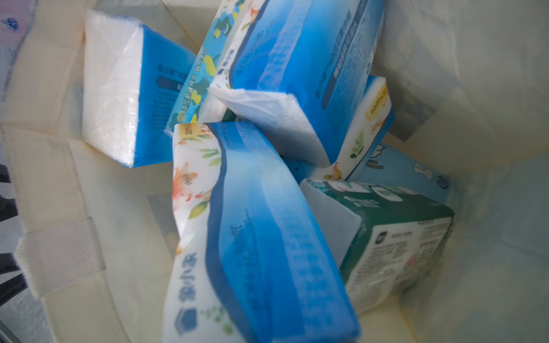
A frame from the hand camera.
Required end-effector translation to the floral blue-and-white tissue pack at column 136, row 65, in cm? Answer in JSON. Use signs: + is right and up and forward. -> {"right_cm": -8.9, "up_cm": 9.0, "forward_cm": 8.8}
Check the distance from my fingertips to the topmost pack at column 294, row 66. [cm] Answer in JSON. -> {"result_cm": 9.8}
